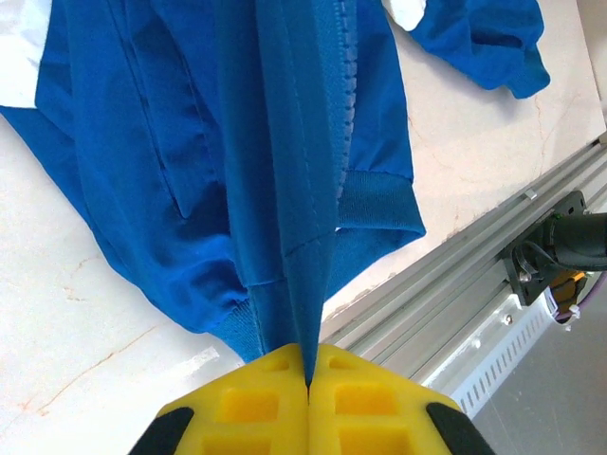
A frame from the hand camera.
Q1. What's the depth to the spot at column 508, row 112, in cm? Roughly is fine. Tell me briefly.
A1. It's roughly 42cm from the lens.

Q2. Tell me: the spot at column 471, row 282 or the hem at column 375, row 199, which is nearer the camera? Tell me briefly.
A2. It looks like the hem at column 375, row 199 is nearer.

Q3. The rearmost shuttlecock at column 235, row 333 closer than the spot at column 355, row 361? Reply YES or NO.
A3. I can't spot any rearmost shuttlecock.

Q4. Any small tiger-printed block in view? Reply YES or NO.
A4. NO.

